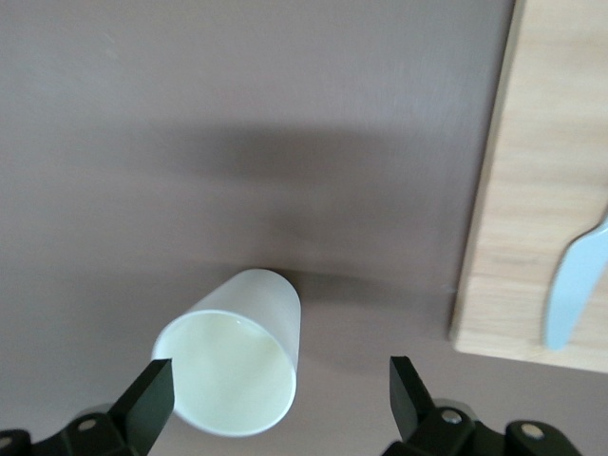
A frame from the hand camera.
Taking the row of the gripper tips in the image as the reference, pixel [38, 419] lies below it.
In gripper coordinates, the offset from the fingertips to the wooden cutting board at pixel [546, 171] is 14.4cm right, 8.7cm up and 4.7cm forward.
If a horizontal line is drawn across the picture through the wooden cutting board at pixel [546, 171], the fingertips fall below it.
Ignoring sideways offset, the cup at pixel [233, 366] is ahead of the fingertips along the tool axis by 6.7cm.
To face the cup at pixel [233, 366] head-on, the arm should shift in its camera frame down.
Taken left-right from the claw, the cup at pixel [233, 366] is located 3.5cm left.
